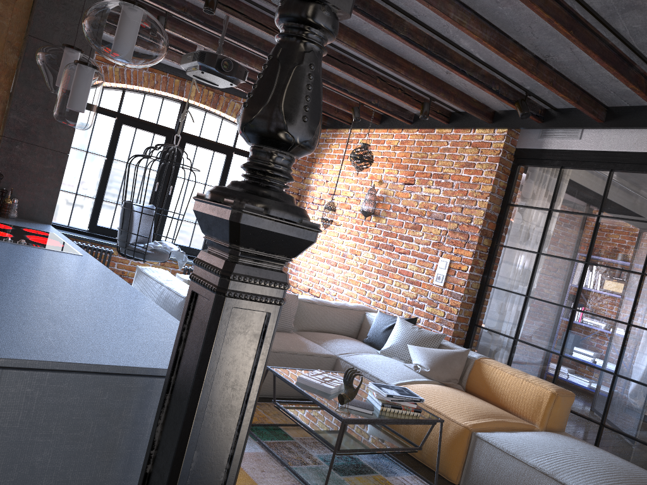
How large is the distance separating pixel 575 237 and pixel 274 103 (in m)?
4.02

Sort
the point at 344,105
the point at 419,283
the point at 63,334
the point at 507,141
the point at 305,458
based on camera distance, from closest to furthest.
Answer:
the point at 63,334
the point at 305,458
the point at 507,141
the point at 419,283
the point at 344,105

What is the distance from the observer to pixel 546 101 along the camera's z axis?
4454 mm

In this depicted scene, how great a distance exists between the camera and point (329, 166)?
695cm

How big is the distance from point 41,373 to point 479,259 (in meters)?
4.32

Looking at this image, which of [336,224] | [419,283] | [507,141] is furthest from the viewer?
[336,224]

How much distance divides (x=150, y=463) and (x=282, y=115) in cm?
75

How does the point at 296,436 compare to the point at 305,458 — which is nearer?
the point at 305,458

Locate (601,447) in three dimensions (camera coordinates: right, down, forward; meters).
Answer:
(1.99, 1.44, 4.01)

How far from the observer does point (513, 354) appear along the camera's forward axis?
15.4 feet

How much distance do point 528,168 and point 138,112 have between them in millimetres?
41271

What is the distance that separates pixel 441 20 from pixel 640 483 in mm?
2911

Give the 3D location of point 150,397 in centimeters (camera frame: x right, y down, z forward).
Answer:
(-42, 36, 134)

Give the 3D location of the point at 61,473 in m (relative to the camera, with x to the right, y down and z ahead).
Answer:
(-0.58, 0.51, 1.25)

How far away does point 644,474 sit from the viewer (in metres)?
3.23

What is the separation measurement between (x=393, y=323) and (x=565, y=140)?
211 cm

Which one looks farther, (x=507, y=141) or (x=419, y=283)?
(x=419, y=283)

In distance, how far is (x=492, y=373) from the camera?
418 cm

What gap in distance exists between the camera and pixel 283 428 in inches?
139

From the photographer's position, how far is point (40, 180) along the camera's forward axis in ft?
12.4

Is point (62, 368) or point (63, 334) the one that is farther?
point (63, 334)

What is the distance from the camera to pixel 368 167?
19.4 feet

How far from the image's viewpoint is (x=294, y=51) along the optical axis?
3.55 ft
